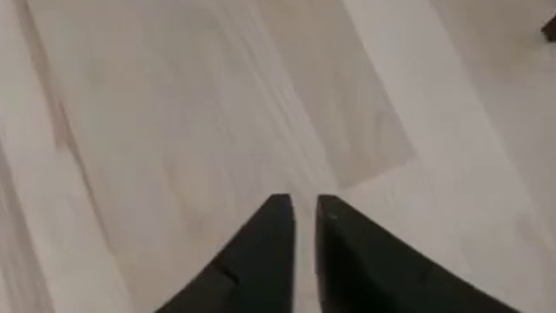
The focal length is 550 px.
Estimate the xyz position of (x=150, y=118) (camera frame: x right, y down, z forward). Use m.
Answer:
(-0.081, -0.024, 0.339)

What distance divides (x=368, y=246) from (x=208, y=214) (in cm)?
25.5

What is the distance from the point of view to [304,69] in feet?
1.096

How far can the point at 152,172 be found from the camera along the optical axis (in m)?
0.336

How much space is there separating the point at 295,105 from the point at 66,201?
15.6 cm

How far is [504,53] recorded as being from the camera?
1.067 ft

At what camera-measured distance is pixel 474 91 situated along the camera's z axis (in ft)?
1.065

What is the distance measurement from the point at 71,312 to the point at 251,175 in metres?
0.139

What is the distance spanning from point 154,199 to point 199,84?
0.251ft

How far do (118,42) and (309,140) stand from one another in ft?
0.457

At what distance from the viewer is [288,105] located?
1.092 feet

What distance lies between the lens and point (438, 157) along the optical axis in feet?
1.058

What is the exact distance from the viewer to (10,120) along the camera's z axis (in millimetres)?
347

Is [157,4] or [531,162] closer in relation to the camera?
[531,162]

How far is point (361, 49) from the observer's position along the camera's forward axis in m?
0.332

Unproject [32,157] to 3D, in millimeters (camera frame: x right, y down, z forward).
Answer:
(-159, 1, 343)

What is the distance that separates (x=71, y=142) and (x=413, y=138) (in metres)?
0.213

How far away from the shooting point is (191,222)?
0.331 m

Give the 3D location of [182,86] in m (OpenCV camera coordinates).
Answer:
(-0.061, -0.044, 0.340)
